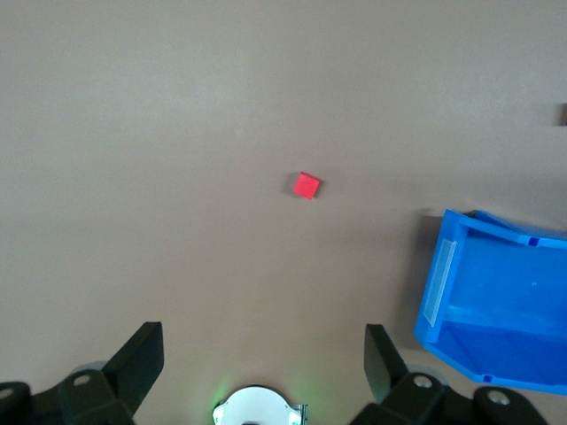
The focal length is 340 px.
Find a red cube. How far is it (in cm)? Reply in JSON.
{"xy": [307, 183], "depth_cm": 59.5}
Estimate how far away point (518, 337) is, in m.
0.648
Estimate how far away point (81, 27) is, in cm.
58.5
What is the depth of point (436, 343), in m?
0.602
